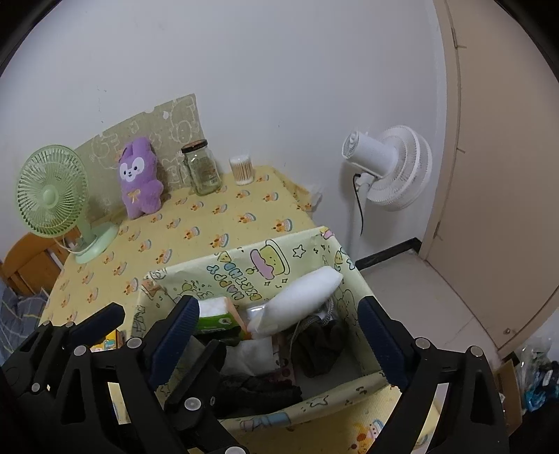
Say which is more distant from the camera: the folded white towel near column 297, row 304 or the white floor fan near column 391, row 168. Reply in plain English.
Seen from the camera, of the folded white towel near column 297, row 304 and the white floor fan near column 391, row 168 the further one is the white floor fan.
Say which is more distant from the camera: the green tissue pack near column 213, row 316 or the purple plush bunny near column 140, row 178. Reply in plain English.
Seen from the camera, of the green tissue pack near column 213, row 316 and the purple plush bunny near column 140, row 178 the further one is the purple plush bunny.
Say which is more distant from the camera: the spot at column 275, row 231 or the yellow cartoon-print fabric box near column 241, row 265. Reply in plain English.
Seen from the camera, of the spot at column 275, row 231 and the yellow cartoon-print fabric box near column 241, row 265 the further one is the spot at column 275, row 231.
